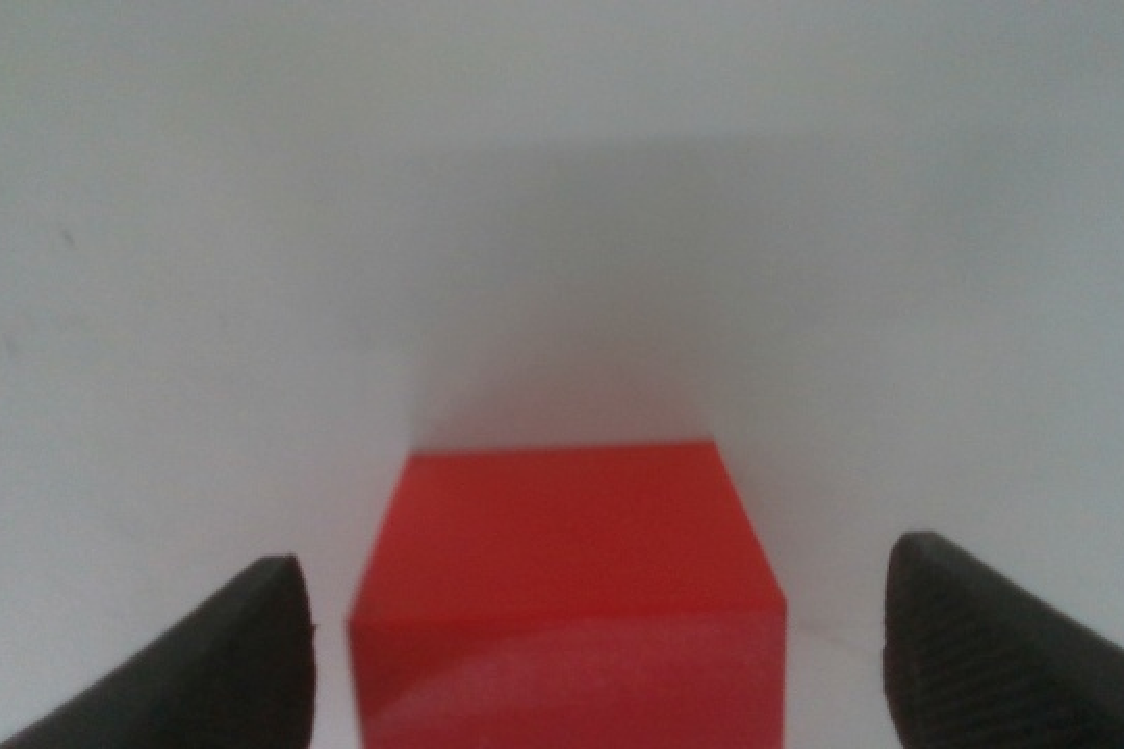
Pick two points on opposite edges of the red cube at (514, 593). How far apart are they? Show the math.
Actual size ≈ 5.1 cm
Edges: (359, 593), (781, 593)
Apparent size = 781 − 359 = 422 px
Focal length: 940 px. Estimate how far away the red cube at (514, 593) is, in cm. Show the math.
Distance from the camera = focal length × actual size ÷ apparent size = 940 × 5.1 ÷ 422 = 11.4 cm
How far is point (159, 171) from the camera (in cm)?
14.3
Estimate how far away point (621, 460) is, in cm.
15.2
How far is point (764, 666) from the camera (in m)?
0.111
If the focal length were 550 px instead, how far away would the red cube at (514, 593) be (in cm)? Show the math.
Distance from the camera = focal length × actual size ÷ apparent size = 550 × 5.1 ÷ 422 = 6.6 cm
